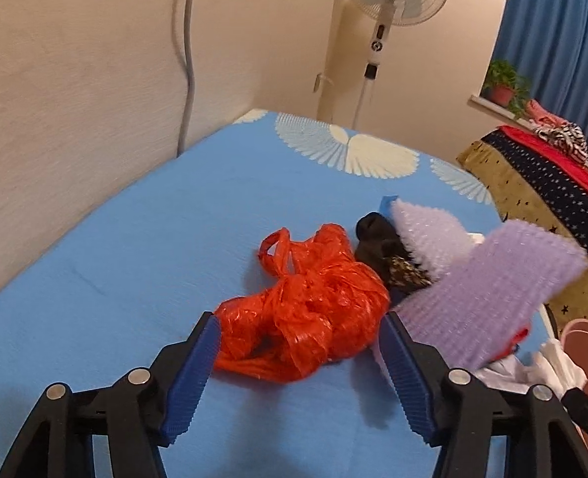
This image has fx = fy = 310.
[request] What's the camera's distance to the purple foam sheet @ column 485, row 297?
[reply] It's roughly 6 in from the lens.
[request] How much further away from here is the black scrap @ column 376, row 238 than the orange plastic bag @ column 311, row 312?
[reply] The black scrap @ column 376, row 238 is farther by 2 in.
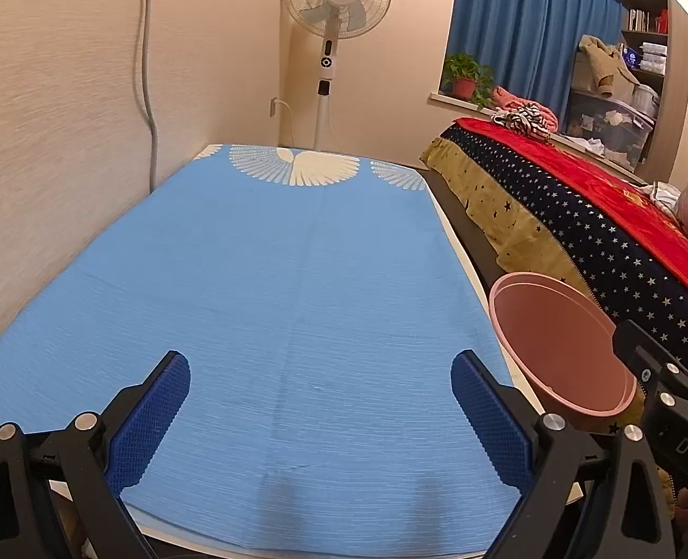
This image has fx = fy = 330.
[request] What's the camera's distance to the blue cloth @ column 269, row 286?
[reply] It's roughly 13 in from the lens.
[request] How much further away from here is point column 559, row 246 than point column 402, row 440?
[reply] Point column 559, row 246 is farther by 12 in.
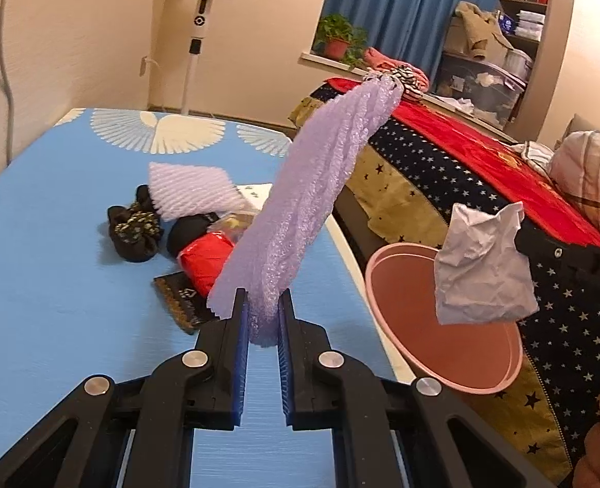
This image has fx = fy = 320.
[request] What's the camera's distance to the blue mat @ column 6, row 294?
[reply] It's roughly 7 in from the lens.
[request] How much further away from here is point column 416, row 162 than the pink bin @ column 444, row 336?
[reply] Point column 416, row 162 is farther by 5 in.
